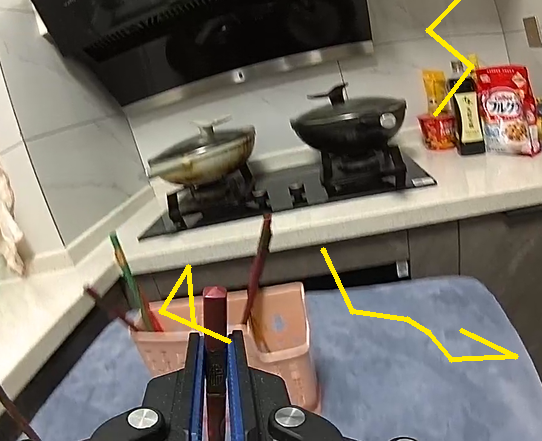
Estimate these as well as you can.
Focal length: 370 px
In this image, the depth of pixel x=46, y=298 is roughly 73.0cm.
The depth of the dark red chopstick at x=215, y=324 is 10.6cm.
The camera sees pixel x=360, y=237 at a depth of 77.4cm.
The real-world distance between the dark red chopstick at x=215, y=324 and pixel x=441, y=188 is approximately 80.6cm.
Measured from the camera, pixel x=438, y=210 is 72.3cm away.
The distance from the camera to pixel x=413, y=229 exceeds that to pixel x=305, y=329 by 36.8cm.
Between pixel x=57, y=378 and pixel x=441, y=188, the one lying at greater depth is pixel x=441, y=188.
